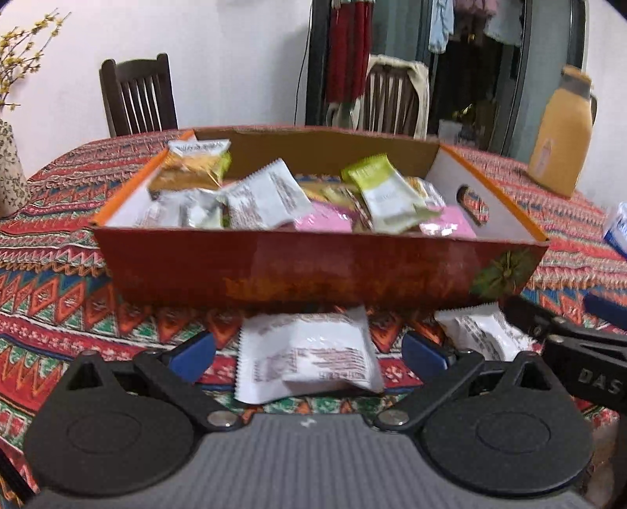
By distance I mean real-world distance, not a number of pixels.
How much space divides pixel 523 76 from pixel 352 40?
1.538 meters

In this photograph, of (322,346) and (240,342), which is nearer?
(322,346)

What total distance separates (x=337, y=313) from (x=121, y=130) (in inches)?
35.79

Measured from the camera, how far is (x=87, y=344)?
0.158 metres

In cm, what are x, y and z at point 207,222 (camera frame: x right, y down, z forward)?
(-7.0, -2.6, 19.1)

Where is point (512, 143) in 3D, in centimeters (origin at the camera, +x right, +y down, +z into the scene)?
(170.0, -98.7, 187.2)

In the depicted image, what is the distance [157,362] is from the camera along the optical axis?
8.3 centimetres

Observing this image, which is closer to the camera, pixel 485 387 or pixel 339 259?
pixel 485 387

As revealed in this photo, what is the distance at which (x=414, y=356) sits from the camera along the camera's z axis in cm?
12.0

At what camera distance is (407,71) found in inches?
50.97

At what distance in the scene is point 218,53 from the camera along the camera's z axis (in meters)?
1.430

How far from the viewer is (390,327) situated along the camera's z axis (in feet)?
0.635

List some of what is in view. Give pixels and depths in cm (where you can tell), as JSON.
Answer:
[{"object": "white snack packet", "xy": [308, 358], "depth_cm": 14.3}, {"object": "glossy printed cardboard box", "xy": [314, 270], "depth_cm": 17.2}, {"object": "table", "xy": [51, 309]}]

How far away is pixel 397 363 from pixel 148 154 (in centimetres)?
52.7

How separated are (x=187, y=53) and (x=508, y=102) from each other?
136.32 inches

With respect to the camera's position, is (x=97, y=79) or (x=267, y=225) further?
(x=97, y=79)

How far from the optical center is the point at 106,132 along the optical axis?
67.2cm

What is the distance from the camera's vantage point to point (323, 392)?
15.5 cm
